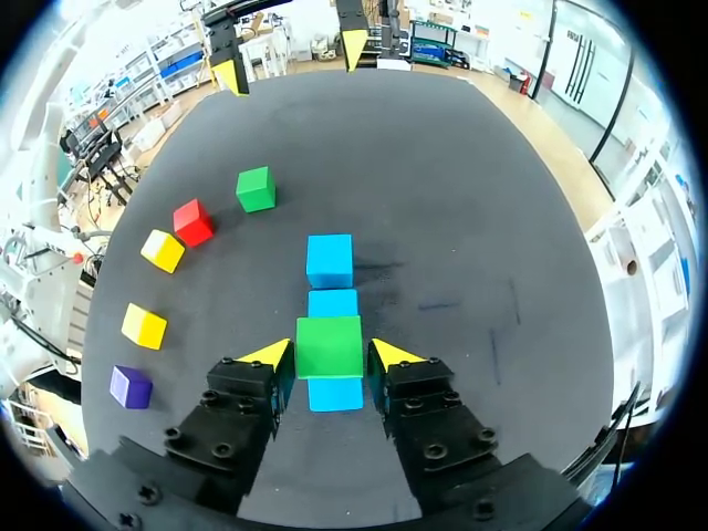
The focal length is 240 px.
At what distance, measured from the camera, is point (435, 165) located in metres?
0.23

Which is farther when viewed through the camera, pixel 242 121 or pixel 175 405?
pixel 242 121

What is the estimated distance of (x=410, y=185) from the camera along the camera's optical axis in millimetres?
222

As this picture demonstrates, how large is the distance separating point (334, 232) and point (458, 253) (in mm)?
109

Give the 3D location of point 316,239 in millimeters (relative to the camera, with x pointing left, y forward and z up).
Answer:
(15, 163, 13)

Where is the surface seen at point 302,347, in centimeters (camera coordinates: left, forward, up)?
(1.6, 9.9, -4.1)

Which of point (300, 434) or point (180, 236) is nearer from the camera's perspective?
point (300, 434)

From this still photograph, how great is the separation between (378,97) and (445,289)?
332 mm

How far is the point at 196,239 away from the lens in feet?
0.66

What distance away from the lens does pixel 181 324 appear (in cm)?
16.7

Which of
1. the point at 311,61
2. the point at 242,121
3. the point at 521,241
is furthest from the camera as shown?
the point at 311,61

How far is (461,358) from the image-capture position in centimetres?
14.3

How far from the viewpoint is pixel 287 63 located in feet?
7.20

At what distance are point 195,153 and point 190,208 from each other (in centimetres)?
17.4

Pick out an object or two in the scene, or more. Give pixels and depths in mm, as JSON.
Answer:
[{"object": "green cube", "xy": [329, 346], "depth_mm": 100}]

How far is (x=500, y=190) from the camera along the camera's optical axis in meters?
0.21

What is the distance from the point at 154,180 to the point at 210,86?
3892mm

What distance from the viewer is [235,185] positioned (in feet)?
0.79
